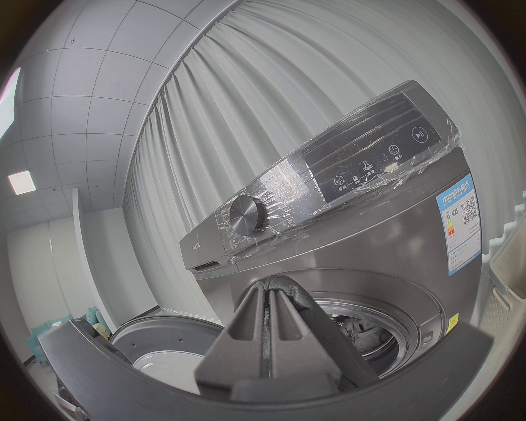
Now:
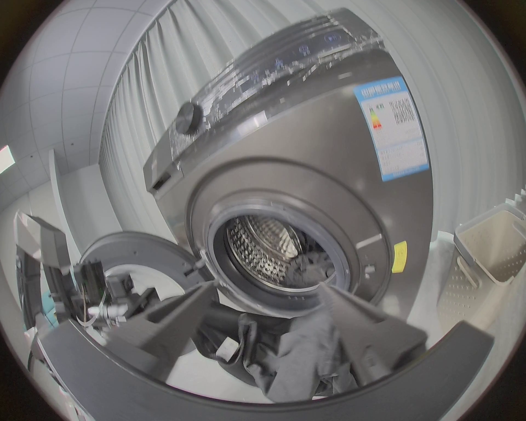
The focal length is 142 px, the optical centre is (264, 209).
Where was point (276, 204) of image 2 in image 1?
[350, 306]
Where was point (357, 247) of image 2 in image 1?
[420, 325]
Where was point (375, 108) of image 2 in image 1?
[451, 214]
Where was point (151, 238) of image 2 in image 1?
[197, 324]
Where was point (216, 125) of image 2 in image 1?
[286, 231]
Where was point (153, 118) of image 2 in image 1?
[179, 174]
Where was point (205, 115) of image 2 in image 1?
[271, 218]
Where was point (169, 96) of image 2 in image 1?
[194, 154]
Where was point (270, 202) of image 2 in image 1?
[344, 304]
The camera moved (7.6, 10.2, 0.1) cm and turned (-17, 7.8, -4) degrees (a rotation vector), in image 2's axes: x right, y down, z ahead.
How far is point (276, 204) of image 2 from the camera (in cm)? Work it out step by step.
Same point in image 1: (350, 306)
Lens distortion: too large to triangulate
Estimated depth ≈ 21.7 cm
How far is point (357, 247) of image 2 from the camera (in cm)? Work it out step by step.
Same point in image 1: (420, 325)
Lens distortion: too large to triangulate
Estimated depth ≈ 18.8 cm
